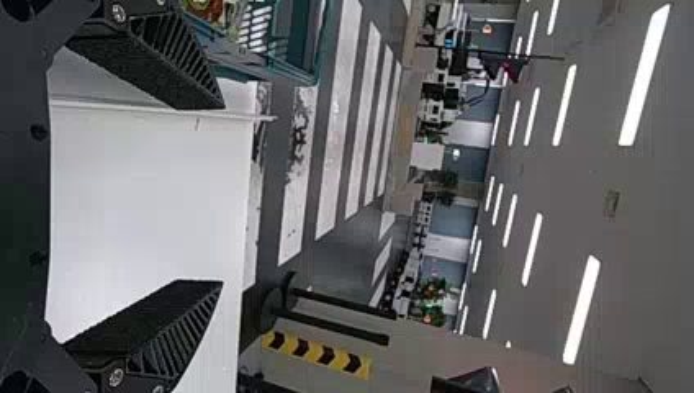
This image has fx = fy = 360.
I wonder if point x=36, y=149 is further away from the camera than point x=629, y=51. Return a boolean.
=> False
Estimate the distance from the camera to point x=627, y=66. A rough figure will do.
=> Approximately 3.7 m.
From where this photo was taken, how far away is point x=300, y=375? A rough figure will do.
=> Approximately 2.5 m.
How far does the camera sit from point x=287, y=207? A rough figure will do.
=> Approximately 2.6 m.
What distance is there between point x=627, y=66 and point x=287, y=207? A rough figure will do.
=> Approximately 3.9 m.
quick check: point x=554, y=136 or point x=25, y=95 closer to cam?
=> Point x=25, y=95.
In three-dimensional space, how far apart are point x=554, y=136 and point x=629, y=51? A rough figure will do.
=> Approximately 2.3 m.
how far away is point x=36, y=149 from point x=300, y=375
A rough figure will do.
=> Approximately 2.7 m.
